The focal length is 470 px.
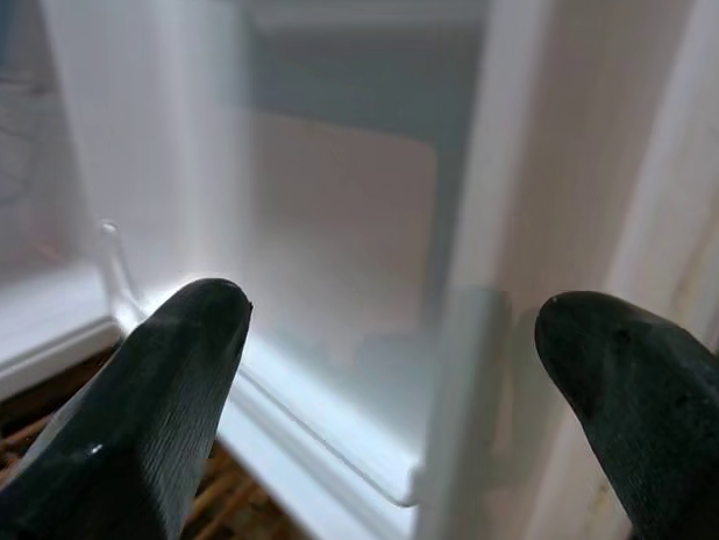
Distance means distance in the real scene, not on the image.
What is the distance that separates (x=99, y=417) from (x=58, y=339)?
420 mm

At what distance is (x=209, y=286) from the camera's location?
9.4 centimetres

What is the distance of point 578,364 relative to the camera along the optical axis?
8.6 cm

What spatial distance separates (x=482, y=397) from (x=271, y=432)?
0.157 metres

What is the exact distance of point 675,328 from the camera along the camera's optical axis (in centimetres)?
7.2

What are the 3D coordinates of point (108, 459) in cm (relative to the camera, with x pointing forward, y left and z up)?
(5.5, 2.9, -2.2)

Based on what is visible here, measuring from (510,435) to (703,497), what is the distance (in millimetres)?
70

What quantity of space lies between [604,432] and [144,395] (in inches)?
2.93

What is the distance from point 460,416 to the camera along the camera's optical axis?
0.133 m

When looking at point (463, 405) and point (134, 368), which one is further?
point (463, 405)

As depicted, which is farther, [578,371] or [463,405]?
[463,405]

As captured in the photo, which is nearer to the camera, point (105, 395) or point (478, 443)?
point (105, 395)

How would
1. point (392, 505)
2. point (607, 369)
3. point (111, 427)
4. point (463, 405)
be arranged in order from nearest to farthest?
1. point (111, 427)
2. point (607, 369)
3. point (463, 405)
4. point (392, 505)

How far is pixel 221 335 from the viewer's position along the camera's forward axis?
85mm

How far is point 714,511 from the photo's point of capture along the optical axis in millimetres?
61

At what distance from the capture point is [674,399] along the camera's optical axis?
65mm

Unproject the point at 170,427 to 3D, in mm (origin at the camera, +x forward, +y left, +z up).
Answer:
(64, 26, -21)

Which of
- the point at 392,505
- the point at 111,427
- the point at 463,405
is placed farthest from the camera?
the point at 392,505

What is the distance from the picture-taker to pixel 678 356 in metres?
0.066

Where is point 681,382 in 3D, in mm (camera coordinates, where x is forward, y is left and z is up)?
(64, -44, -15)

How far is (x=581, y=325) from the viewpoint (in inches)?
3.38
